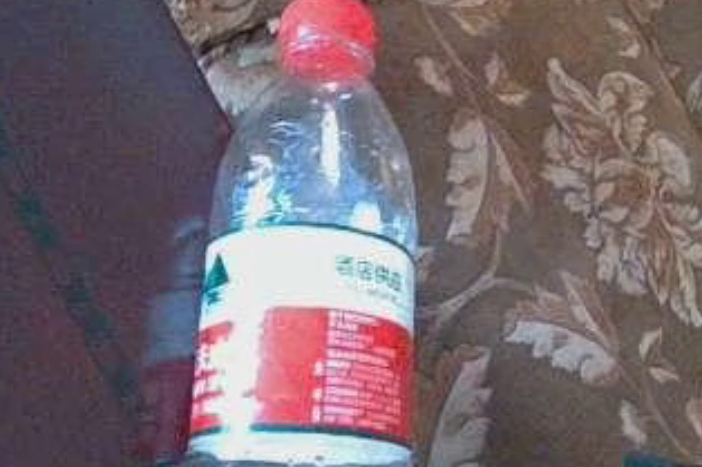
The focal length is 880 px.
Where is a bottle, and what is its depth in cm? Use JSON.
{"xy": [298, 450], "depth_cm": 22.4}
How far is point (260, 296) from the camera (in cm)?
23.5
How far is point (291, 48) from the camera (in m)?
0.288
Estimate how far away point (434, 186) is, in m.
0.796
